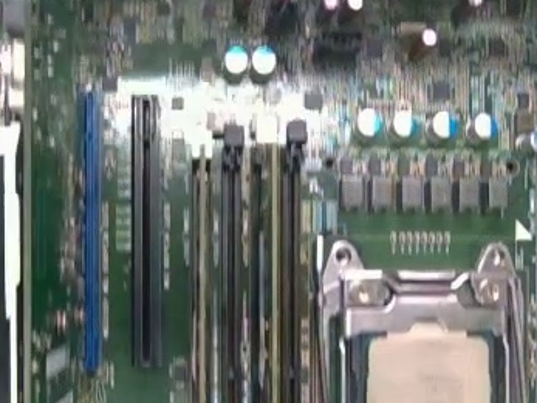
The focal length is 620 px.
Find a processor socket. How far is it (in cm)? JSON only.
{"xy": [426, 388], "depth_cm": 20.9}
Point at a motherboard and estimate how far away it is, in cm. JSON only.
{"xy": [123, 253], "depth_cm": 20.8}
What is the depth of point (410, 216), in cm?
21.6
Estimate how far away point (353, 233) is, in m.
0.21
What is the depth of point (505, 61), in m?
0.22
